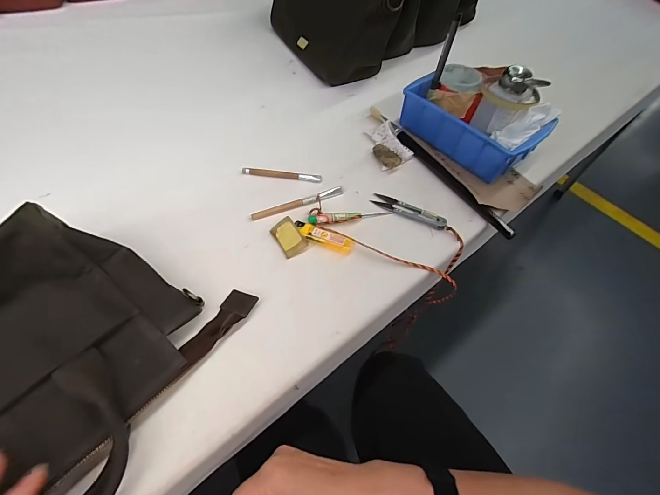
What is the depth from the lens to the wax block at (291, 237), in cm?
41.6
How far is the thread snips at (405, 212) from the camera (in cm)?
45.7
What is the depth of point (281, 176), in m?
0.479
